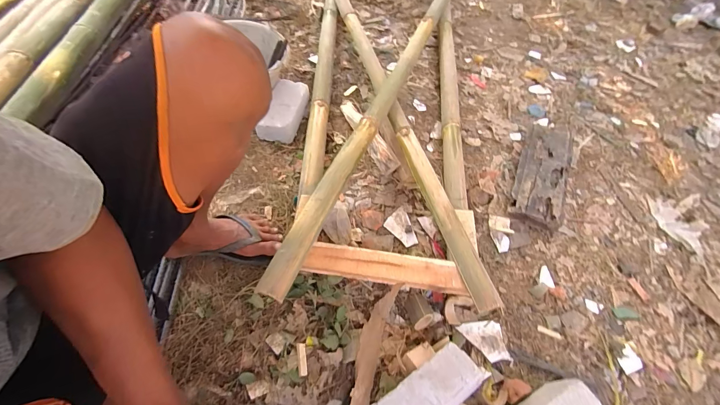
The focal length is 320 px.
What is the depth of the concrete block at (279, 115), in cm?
96.3
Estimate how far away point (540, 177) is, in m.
0.851
